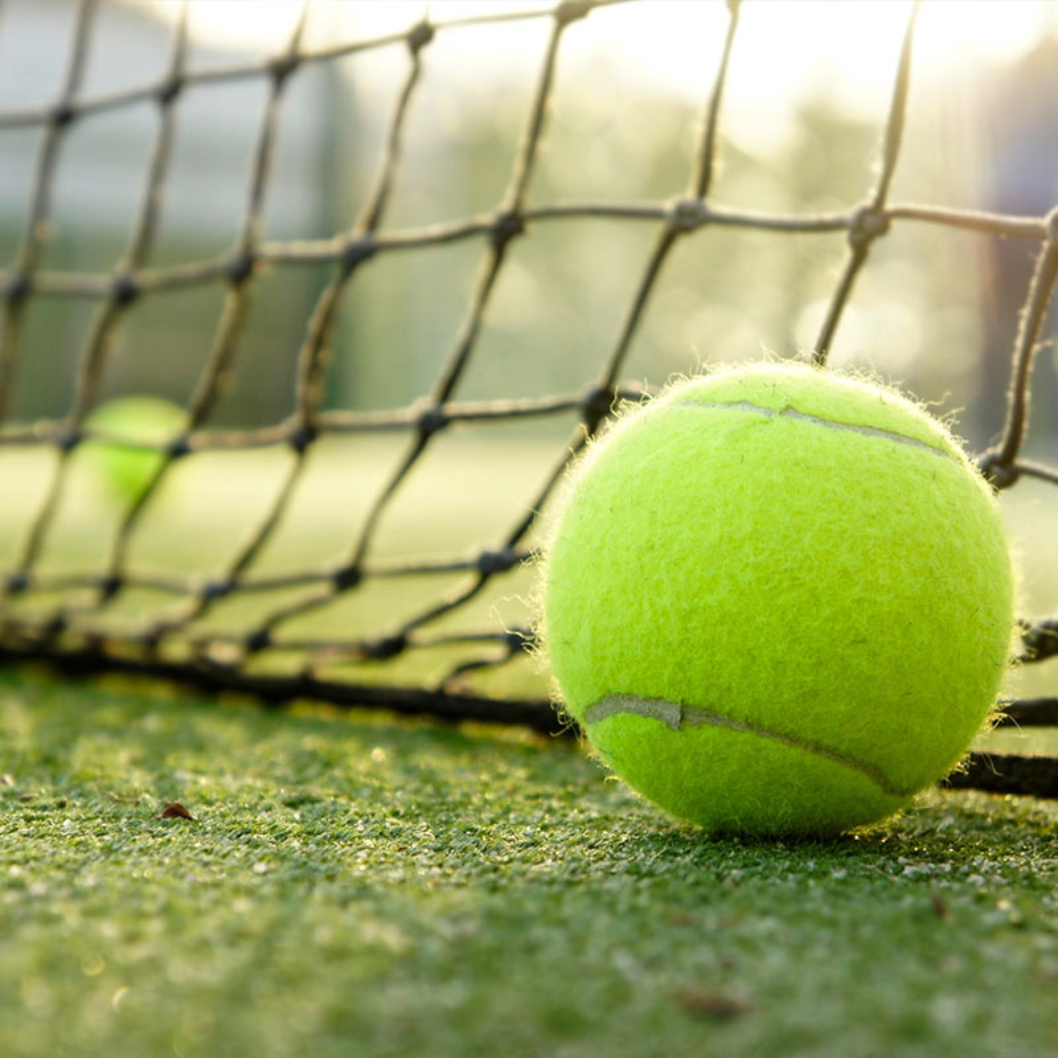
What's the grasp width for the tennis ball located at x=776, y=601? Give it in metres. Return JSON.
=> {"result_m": 0.073}
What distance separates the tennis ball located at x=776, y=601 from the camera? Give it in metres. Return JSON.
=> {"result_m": 0.299}
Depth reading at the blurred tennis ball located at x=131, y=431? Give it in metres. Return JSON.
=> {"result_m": 1.136}
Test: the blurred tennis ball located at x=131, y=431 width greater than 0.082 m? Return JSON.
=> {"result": false}
